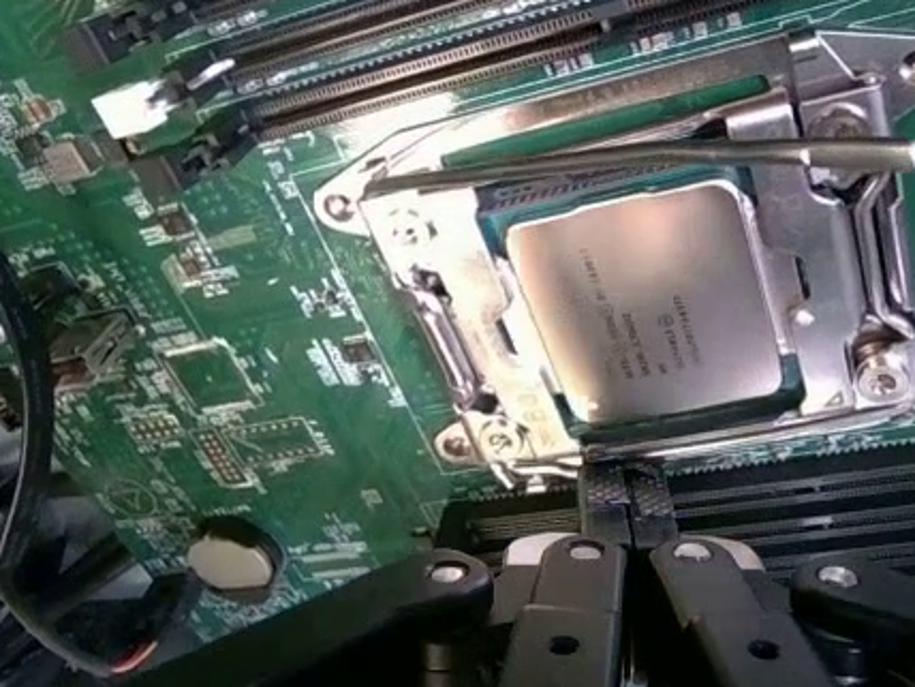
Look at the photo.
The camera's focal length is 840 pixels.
### In a top-to-bottom list of what's in the photo, would the cpu @ (650, 300) be placed after the thin metal lever rod @ (725, 159)?
yes

### Suppose the cpu @ (650, 300) and a cup placed at the exact middle of the image trade positions. Which way does the cup travel, left or right?
right

